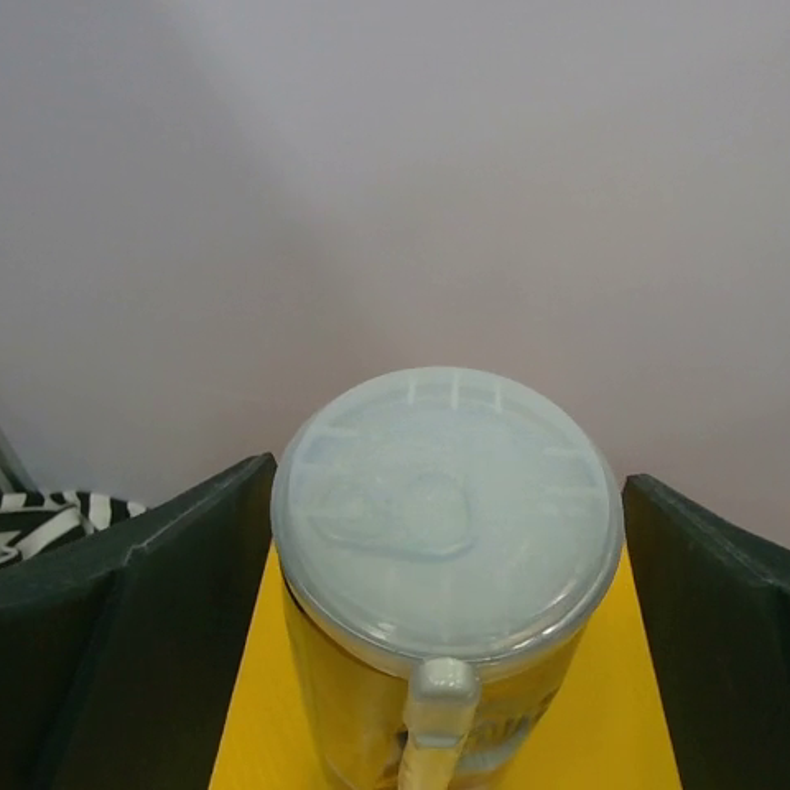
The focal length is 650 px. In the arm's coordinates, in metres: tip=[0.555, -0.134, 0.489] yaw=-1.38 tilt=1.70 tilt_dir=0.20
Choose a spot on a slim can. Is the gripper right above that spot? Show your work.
Slim can: pixel (443, 511)
Going straight down, the gripper lands at: (449, 480)
Error right in the image ≈ -0.003 m
Error up in the image ≈ -0.027 m
Image right, in the arm's axes = (cos(yaw), sin(yaw)) = (cos(-1.38), sin(-1.38)) = (0.190, -0.982)
Image up, in the arm's axes = (-sin(yaw), cos(yaw)) = (0.982, 0.190)
Move = error right × image right + error up × image up = -0.003 × (0.190, -0.982) + (-0.027) × (0.982, 0.190) = (-0.027, -0.002) m
New position = tip + move = (0.555, -0.134) + (-0.027, -0.002) = (0.528, -0.136) m
Distance to move = √((-0.027)² + (-0.002)²) = 0.027 m
Lined up (within 0.02 m)? 0.027 ≥ 0.02, so no
